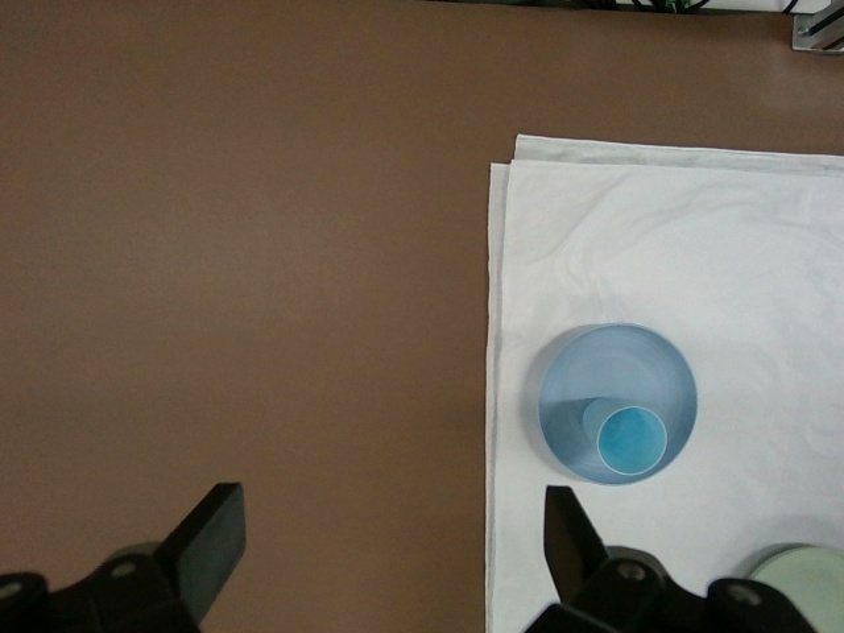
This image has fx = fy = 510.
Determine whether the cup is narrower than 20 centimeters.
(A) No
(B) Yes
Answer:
B
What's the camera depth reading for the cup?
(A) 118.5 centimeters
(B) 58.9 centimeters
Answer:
B
